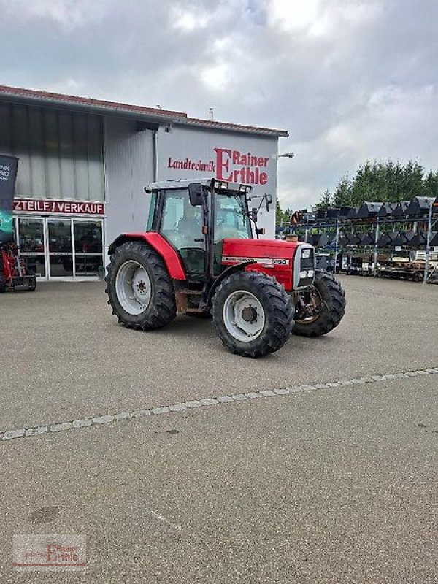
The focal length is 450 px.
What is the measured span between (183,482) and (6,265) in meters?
10.9

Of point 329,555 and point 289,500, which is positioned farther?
point 289,500

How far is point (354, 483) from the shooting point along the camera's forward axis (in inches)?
117

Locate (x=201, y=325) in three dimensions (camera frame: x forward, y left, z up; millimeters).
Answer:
(7793, 311, -591)

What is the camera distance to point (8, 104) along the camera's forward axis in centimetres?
1373

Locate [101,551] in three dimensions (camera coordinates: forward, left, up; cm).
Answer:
(231, 61, -134)

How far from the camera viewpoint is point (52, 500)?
2.73 metres

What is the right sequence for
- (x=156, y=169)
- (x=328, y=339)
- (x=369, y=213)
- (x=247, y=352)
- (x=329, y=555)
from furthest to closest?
1. (x=369, y=213)
2. (x=156, y=169)
3. (x=328, y=339)
4. (x=247, y=352)
5. (x=329, y=555)

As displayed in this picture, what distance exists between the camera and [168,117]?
13688mm

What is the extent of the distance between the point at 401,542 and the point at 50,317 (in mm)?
7446

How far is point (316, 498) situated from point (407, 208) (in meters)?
16.5

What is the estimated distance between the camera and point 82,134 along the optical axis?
594 inches

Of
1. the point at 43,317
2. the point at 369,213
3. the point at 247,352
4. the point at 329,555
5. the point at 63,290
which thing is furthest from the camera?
the point at 369,213

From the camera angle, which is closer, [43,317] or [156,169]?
[43,317]

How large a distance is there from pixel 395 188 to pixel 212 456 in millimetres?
39621

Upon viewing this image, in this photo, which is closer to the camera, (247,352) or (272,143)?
(247,352)

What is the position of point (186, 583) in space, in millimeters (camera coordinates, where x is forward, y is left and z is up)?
(2100, 152, -1367)

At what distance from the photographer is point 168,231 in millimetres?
7277

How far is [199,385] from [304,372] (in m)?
1.33

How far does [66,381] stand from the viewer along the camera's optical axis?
4.83 meters

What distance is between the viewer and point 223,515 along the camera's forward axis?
2.61 meters

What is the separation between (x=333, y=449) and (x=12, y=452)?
7.91ft

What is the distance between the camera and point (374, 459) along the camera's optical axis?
3.29 meters
